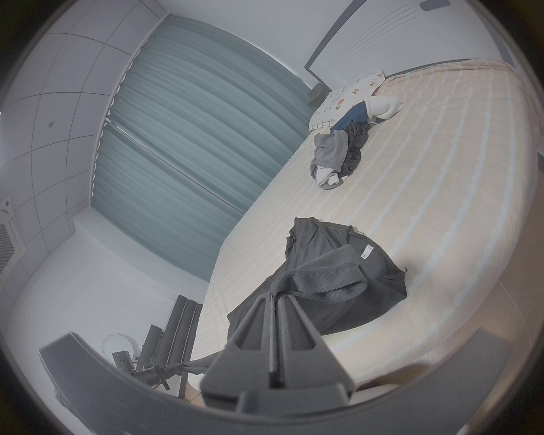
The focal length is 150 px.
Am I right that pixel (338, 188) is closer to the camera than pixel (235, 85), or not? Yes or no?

Yes

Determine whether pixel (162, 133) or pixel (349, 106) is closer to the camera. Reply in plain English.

Pixel (349, 106) is nearer the lens.

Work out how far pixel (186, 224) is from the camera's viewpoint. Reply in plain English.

The depth is 1.98 meters.

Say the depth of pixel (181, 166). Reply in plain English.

1.60 meters from the camera.

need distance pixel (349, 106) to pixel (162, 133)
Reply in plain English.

I'd say 1.94 meters.

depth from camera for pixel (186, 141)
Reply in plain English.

Close to 1.46 meters.

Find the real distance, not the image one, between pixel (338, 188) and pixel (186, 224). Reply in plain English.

Estimated: 2.11 meters.

